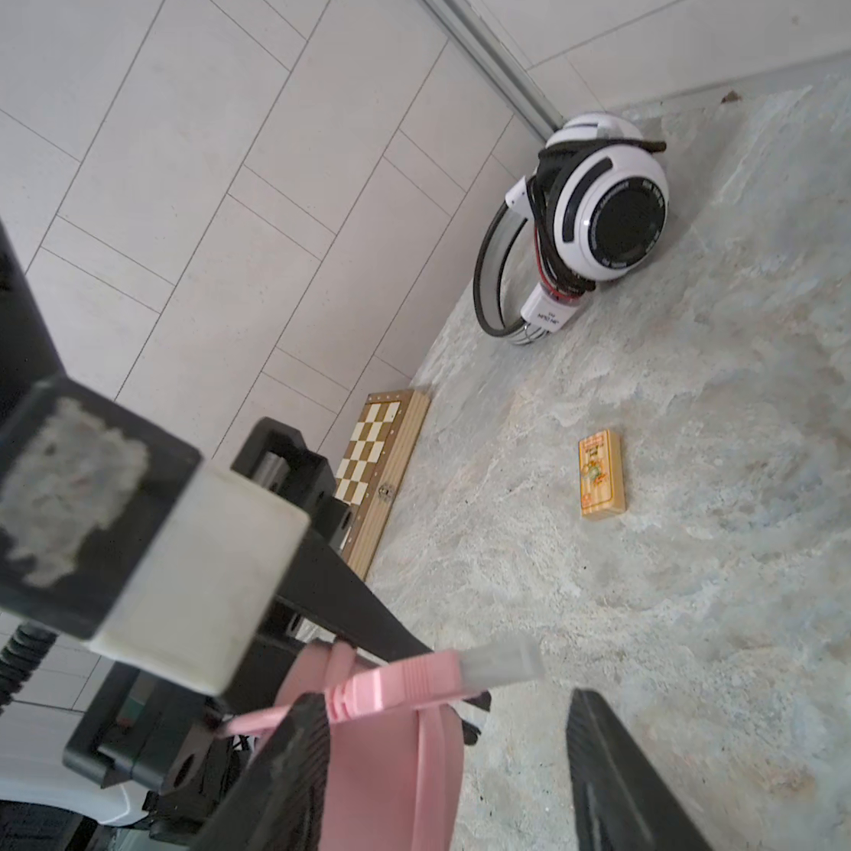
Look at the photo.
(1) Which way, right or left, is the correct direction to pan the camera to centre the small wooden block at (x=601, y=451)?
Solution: right
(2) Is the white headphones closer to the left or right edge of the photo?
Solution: right
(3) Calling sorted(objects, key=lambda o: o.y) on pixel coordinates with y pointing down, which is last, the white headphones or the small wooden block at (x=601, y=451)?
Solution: the small wooden block
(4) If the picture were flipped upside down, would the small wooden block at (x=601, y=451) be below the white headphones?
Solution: no
